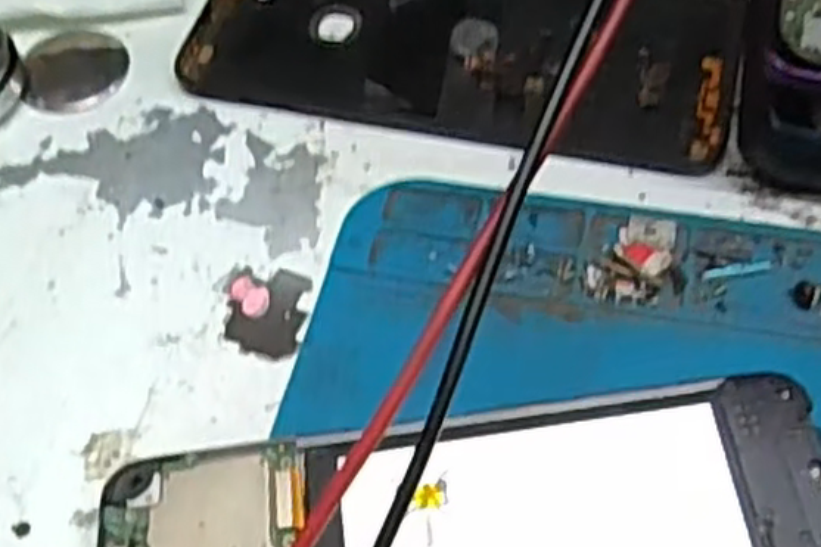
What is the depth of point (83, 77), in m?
0.310
